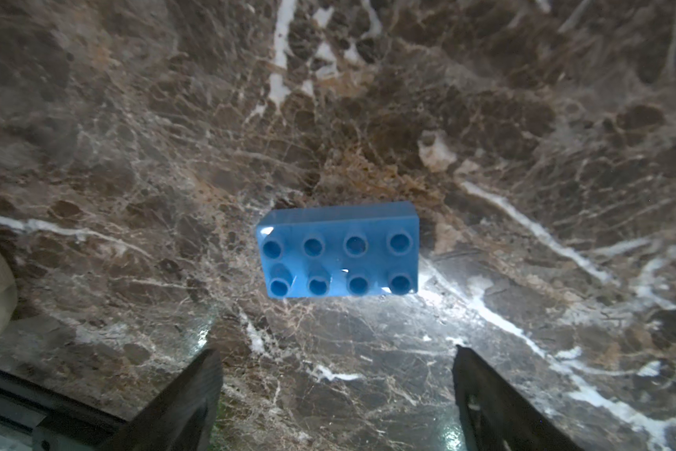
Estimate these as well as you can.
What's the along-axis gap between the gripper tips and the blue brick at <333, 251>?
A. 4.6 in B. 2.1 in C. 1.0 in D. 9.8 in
C
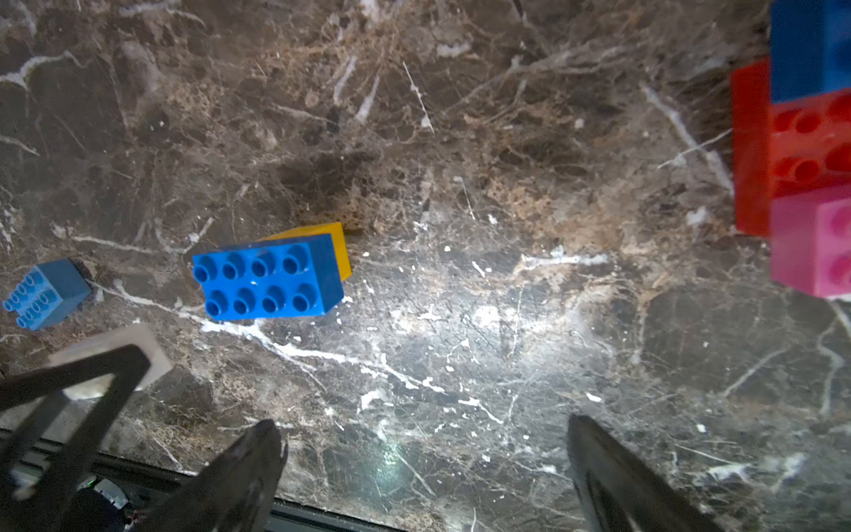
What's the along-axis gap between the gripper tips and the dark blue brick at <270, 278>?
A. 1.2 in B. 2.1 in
B
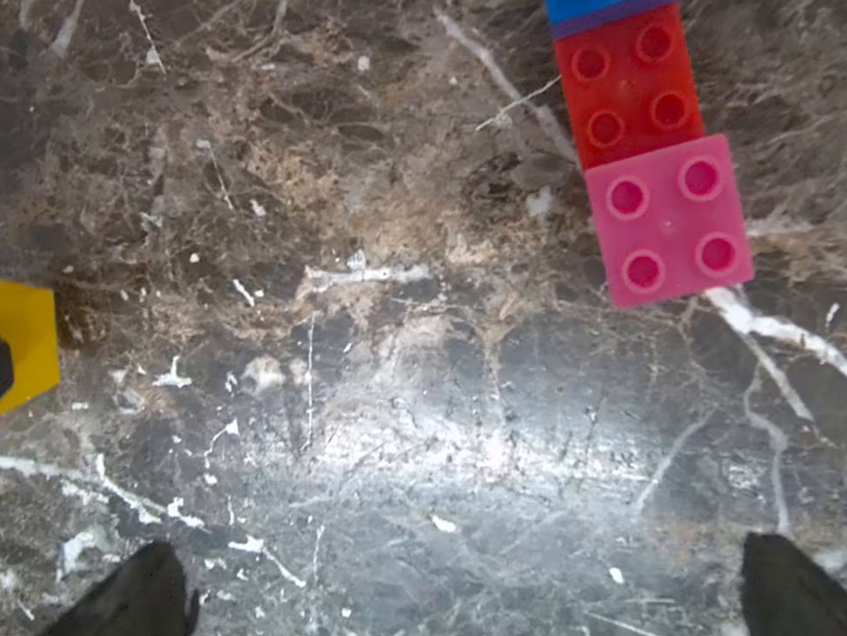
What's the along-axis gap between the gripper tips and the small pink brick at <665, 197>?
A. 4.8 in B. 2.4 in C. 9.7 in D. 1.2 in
B
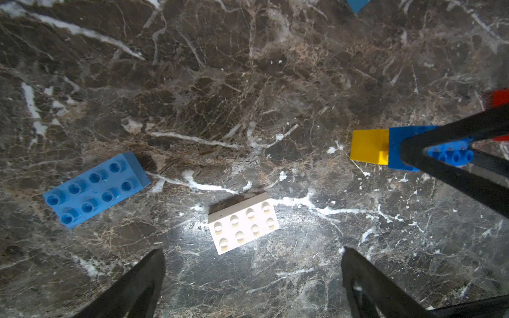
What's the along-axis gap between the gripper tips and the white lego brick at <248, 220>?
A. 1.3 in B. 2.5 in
B
